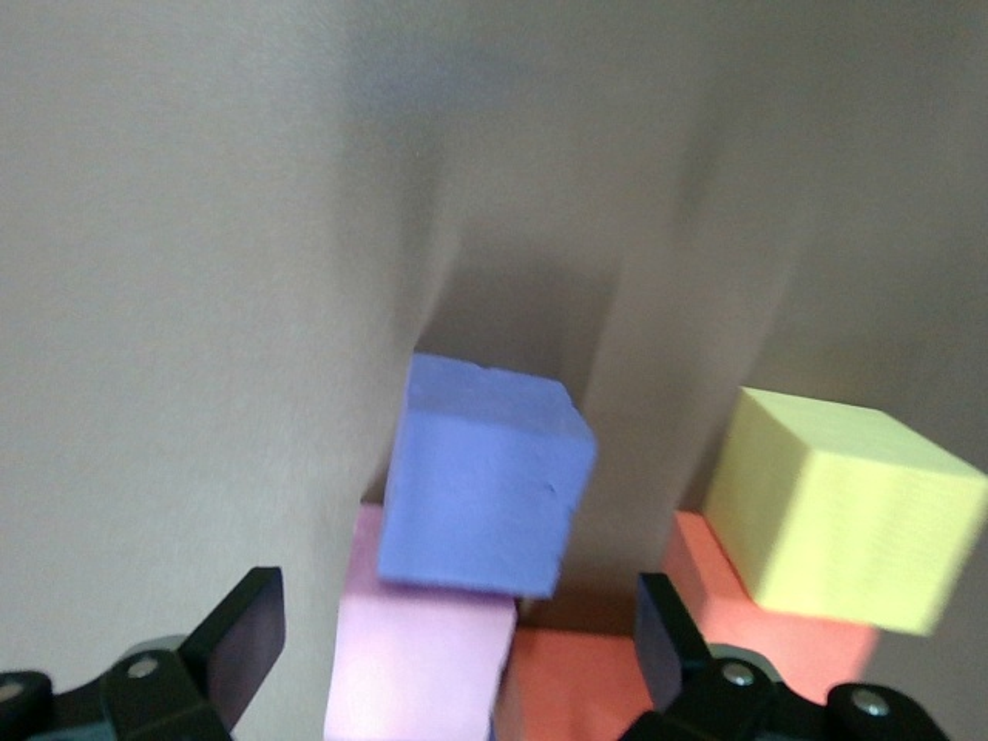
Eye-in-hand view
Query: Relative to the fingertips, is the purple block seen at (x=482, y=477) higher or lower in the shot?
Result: higher
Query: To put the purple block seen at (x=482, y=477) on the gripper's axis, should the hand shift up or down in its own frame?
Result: up
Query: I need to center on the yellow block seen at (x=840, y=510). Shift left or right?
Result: right
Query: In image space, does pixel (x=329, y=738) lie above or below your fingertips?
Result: below
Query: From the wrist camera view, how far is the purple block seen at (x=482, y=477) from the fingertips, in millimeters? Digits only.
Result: 35
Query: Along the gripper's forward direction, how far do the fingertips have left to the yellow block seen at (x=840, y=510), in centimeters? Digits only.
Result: 2.9
